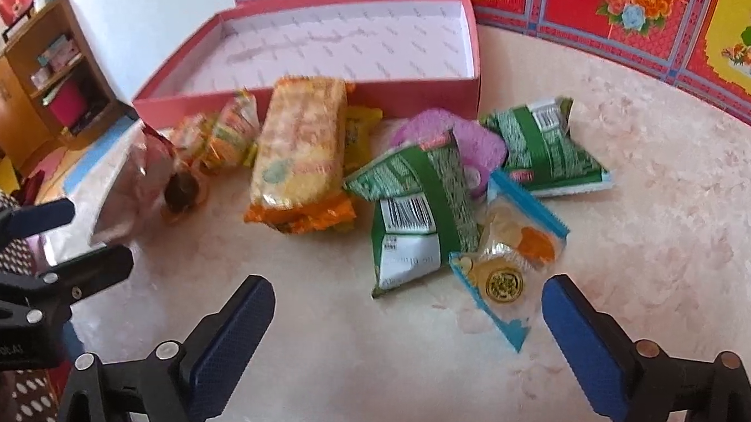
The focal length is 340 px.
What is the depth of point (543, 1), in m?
0.264
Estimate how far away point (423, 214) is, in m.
0.129
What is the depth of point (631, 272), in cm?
13.9
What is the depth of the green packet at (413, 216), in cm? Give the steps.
Physical span ~ 5.4 cm
Edges: (396, 148), (428, 273)
Span in pixels = sqrt((428 - 396)**2 + (273 - 148)**2) = 129 px
Depth = focal length * physical span / span in pixels = 340 * 5.4 / 129 = 14.2 cm
